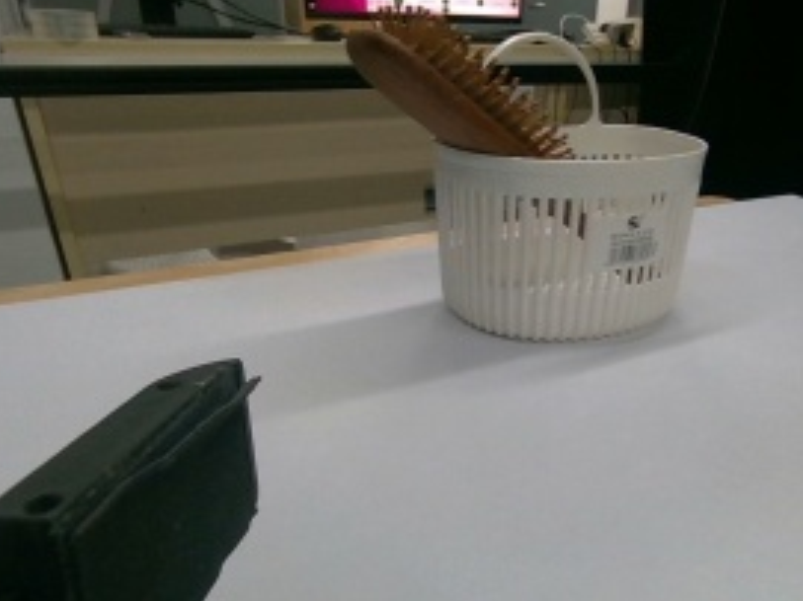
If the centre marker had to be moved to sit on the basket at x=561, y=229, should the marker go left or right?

right

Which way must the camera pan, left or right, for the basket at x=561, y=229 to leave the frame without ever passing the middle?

left

